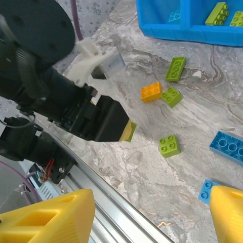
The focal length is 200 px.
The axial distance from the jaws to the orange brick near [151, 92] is 35.0 cm.
